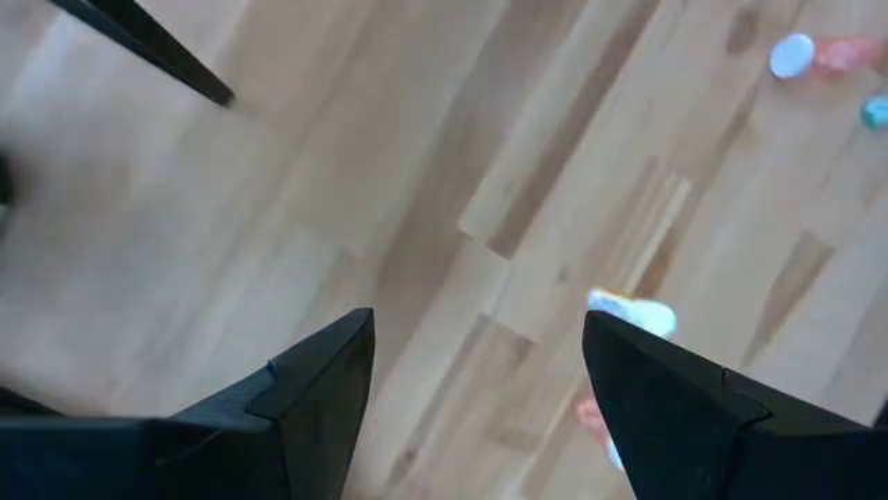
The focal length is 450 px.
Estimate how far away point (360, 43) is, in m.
0.284
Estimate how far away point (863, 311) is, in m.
0.343
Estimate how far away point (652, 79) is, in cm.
30.9
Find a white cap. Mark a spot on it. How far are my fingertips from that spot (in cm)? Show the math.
Where the fingertips would meet: pixel (488, 332), depth ~ 11.0 cm
White cap: pixel (794, 49), depth ~ 30.3 cm
Forward = object depth - fingertip depth = 30.3 - 11.0 = 19.3 cm
Right of the fingertips ~ 22.7 cm
Down from the fingertips ~ -15.9 cm
Total distance = sqrt(forward**2 + right**2 + down**2) = sqrt(19.3**2 + 22.7**2 + (-15.9)**2) = 33.8 cm
